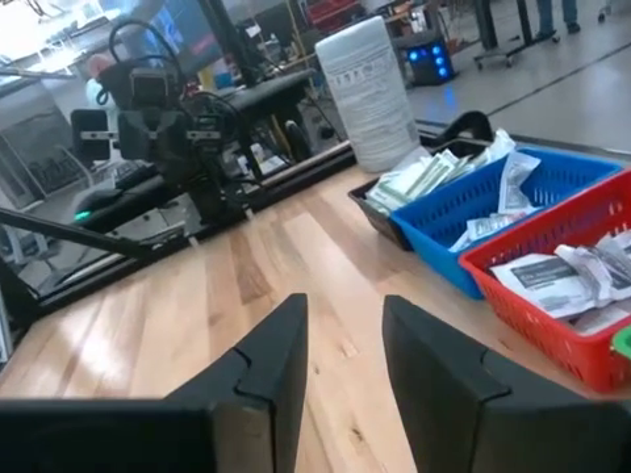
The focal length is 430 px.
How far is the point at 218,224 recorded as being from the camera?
0.73m

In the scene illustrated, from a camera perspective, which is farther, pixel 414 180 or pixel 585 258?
pixel 414 180

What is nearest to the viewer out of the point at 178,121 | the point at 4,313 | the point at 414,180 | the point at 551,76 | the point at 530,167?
the point at 530,167

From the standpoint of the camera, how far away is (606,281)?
0.835ft

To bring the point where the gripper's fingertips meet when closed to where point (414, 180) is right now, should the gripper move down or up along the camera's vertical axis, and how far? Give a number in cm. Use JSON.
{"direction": "up", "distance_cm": 7.8}

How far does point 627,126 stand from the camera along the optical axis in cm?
220.1

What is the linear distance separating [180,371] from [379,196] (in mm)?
279

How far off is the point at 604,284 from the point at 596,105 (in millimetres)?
2889

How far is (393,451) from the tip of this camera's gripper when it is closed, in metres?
0.19

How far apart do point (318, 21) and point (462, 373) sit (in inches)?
148.73

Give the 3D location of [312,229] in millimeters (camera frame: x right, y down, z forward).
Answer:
(-5, -10, 596)

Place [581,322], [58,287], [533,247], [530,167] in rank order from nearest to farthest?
1. [581,322]
2. [533,247]
3. [530,167]
4. [58,287]

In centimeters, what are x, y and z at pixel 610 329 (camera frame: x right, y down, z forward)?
(14.1, 4.4, 20.5)

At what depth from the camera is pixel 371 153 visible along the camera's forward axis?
676 mm

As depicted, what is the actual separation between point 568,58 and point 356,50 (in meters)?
3.80

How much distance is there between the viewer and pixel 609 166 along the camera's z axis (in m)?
0.33

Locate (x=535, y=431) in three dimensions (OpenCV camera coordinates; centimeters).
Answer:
(2.5, 2.2, 4.7)

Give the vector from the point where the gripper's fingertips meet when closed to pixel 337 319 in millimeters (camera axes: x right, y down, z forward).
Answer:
(11, 58, 283)

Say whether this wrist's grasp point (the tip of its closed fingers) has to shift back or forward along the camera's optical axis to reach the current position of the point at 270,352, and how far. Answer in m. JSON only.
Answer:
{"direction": "back", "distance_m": 0.037}

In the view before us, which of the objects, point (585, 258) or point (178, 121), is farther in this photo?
point (178, 121)

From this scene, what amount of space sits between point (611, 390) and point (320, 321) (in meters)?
0.23

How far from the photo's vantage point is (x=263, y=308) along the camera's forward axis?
0.46 metres

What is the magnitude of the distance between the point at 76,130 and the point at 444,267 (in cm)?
45.6

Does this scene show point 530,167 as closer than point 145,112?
Yes

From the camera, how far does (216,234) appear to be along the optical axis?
735 mm

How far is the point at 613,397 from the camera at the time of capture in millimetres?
231

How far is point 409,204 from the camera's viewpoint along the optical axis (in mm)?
405
